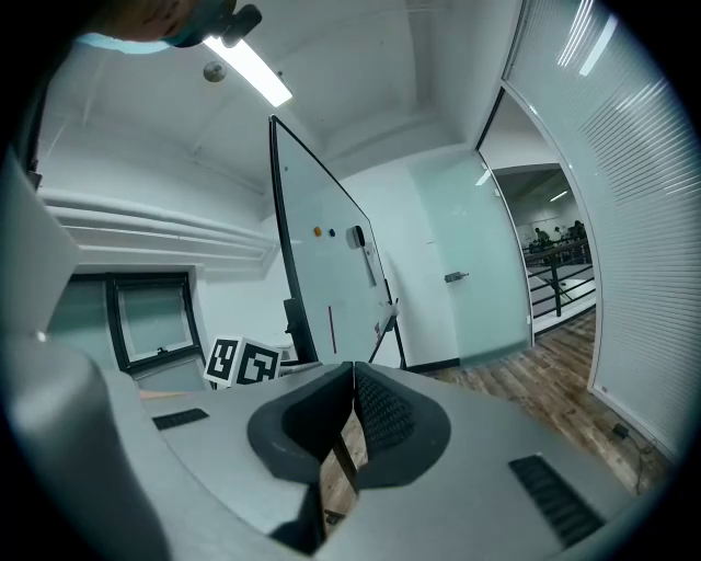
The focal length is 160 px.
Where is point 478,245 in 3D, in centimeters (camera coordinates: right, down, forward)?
(130.1, -36.3, 145.3)

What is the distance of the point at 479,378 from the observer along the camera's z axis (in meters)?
1.265

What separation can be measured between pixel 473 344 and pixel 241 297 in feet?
9.496

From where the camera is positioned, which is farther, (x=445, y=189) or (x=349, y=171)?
(x=349, y=171)

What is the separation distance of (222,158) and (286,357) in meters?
3.184

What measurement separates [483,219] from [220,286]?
3099mm

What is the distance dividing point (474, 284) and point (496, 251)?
424mm

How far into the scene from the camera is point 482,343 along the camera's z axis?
4.791 feet

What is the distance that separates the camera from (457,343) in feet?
5.159

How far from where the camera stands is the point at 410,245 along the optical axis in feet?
5.630

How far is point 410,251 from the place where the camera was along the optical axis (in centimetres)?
171.8

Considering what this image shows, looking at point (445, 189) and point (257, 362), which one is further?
point (445, 189)

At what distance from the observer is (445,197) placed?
154.4 centimetres

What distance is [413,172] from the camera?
1652 millimetres

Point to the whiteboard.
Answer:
(323, 263)

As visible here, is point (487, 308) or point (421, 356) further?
point (421, 356)

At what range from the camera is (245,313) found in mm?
1992

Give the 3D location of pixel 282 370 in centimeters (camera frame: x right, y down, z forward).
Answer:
(-10.5, 13.5, 21.9)
